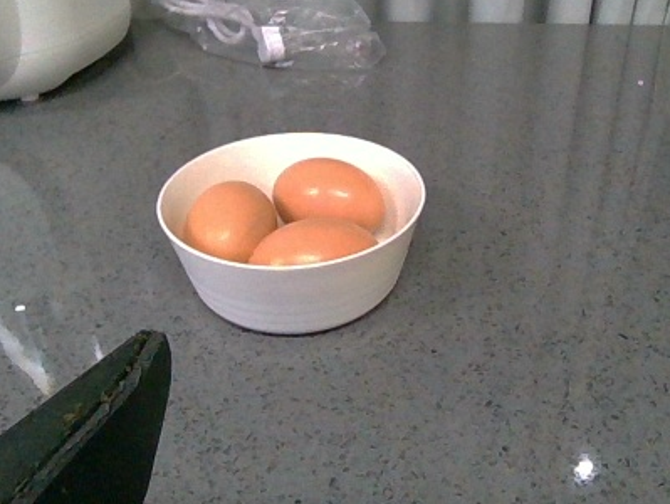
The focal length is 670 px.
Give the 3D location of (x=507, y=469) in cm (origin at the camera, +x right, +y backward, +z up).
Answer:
(6.0, -23.3, -7.5)

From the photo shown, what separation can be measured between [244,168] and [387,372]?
13.2 cm

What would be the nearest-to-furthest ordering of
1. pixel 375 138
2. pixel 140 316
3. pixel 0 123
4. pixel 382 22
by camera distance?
pixel 140 316, pixel 375 138, pixel 0 123, pixel 382 22

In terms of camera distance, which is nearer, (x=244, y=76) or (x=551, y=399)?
(x=551, y=399)

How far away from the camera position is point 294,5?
1.850 ft

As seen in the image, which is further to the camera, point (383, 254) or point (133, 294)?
point (133, 294)

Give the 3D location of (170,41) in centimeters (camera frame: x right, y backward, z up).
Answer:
(-15.6, -63.1, 20.1)

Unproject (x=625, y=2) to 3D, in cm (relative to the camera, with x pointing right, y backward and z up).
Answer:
(30.2, -65.9, 25.9)

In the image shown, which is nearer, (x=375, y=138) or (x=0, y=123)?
(x=375, y=138)

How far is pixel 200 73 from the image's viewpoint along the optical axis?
565 mm

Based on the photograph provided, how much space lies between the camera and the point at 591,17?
684 mm

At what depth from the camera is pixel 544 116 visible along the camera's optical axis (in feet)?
1.565

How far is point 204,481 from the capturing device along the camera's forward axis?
23.5cm

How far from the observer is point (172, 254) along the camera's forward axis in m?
0.345

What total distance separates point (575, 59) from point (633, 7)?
0.159 meters

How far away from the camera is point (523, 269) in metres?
0.325

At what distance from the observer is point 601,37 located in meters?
0.620

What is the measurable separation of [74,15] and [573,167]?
1.227 feet

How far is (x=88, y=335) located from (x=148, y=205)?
0.108 metres

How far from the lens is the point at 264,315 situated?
0.276m

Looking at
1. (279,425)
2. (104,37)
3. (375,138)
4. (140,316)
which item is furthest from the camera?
(104,37)

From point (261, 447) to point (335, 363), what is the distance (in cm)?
4.8

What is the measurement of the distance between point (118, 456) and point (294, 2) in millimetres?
533
